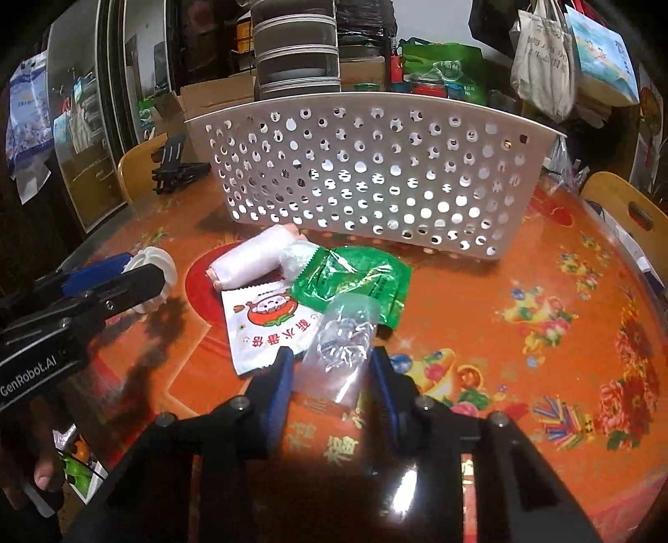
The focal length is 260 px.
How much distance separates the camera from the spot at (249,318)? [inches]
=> Estimated at 6.2 inches.
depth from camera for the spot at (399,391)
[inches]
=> It's about 3.5 inches away.
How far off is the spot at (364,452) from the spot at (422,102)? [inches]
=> The distance is about 7.5 inches.
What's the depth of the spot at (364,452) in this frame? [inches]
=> The camera is 4.2 inches from the spot at (364,452).
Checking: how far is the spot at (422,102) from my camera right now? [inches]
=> That's 4.5 inches.
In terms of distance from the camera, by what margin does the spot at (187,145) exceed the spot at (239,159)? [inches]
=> It's 10.0 inches deeper.
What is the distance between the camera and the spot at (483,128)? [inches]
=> Close to 4.4 inches.
